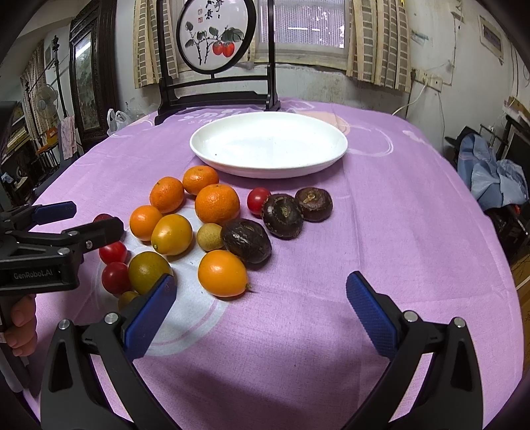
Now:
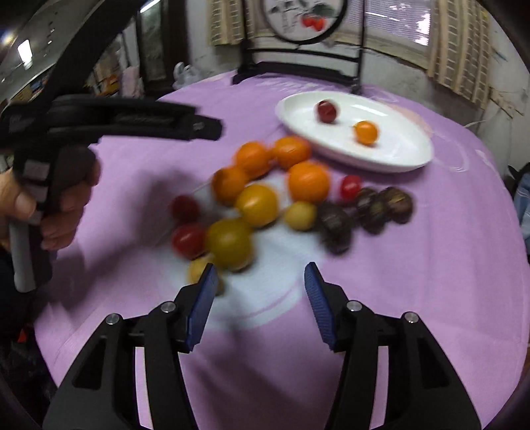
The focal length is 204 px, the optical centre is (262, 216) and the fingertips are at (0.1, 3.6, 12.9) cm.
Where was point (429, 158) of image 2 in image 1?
[343, 152]
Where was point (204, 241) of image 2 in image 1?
[129, 277]
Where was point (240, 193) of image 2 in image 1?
[154, 227]
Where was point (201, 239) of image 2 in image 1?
[127, 276]
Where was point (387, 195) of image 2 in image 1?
[300, 197]
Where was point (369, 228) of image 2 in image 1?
[283, 233]
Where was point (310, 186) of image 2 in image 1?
[215, 207]
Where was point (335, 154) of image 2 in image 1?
[245, 170]
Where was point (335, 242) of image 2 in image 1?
[245, 255]
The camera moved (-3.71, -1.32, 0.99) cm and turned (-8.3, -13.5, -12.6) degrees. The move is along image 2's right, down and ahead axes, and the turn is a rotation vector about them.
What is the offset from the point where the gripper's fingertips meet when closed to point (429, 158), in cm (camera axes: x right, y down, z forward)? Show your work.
In image 1: (343, 152)
Lens distortion: too large to triangulate
Estimated depth ≈ 19.6 cm
Right of the camera ≈ 22.4 cm
Down from the camera ≈ -7.7 cm
From the fingertips = (right, down, depth) - fingertips = (22.4, -7.7, 19.6) - (0.1, 3.6, 12.9) = (22.3, -11.3, 6.7) cm
Between the fingers? no
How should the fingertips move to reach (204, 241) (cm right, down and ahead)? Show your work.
In image 1: (129, 277)
Lens distortion: too large to triangulate
Estimated depth ≈ 15.9 cm
Right of the camera = (x - centre x) * depth / focal length = (204 - 262) * 15.9 / 204 = -4.5 cm
Down from the camera = (y - centre y) * depth / focal length = (241 - 216) * 15.9 / 204 = 1.9 cm
From the fingertips = (right, down, depth) - fingertips = (-4.5, 1.9, 15.9) - (0.1, 3.6, 12.9) = (-4.6, -1.7, 3.0) cm
Between the fingers? no
